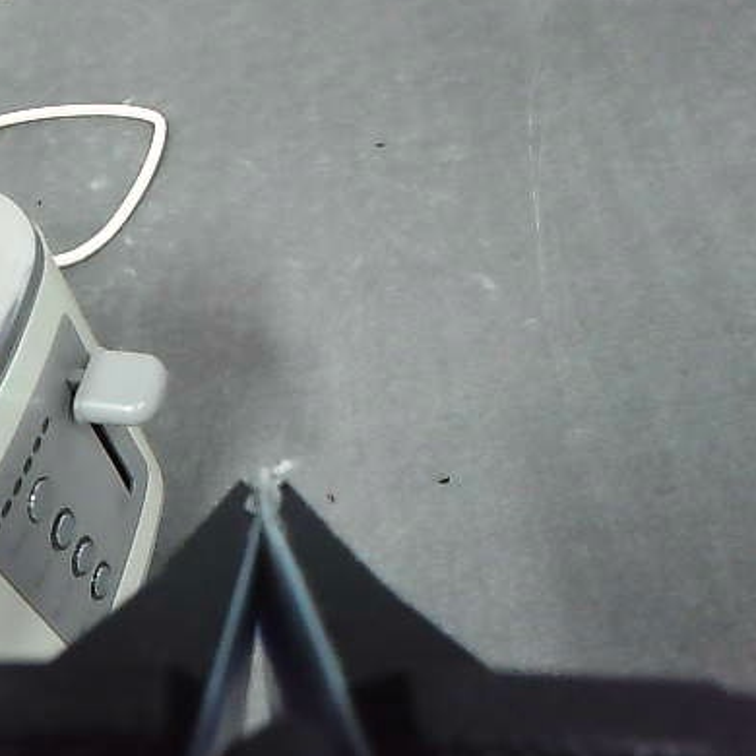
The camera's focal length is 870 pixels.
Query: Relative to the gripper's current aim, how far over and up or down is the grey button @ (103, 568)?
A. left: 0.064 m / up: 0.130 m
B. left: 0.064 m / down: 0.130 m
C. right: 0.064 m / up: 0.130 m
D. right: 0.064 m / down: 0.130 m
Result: B
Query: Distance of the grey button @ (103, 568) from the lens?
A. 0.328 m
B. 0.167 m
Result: A
